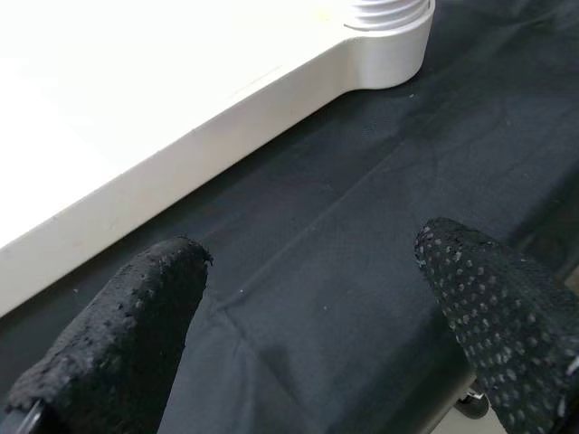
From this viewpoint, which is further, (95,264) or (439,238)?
(95,264)

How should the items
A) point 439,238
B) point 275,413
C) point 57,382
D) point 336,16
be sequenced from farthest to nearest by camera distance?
point 336,16 > point 275,413 > point 439,238 > point 57,382

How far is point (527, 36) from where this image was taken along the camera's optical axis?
0.269 m

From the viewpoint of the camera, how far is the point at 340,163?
0.754ft

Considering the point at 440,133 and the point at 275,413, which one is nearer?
the point at 275,413

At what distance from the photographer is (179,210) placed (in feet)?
0.718

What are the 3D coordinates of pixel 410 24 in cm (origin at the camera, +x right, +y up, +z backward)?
(6.9, 11.4, -21.9)

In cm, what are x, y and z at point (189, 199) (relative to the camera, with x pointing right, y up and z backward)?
(-6.4, 0.9, -22.2)

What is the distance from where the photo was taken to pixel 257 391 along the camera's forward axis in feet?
0.561

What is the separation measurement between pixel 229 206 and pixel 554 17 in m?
0.277

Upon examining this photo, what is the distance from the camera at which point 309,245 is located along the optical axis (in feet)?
0.675

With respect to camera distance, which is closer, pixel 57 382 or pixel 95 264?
pixel 57 382

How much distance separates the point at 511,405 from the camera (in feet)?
0.223

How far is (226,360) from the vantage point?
0.182 meters

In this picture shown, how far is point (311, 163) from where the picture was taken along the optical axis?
0.762 feet

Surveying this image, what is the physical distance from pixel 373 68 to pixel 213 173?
0.406 ft

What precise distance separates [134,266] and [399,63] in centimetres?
22.2

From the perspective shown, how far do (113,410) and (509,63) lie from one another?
30.1 cm

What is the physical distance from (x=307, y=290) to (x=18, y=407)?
5.97 inches

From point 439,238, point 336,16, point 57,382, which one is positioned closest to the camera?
point 57,382

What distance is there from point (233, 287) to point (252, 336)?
2.9cm

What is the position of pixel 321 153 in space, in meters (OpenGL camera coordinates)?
(0.017, 0.039, -0.234)

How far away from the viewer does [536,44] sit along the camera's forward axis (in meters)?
0.263
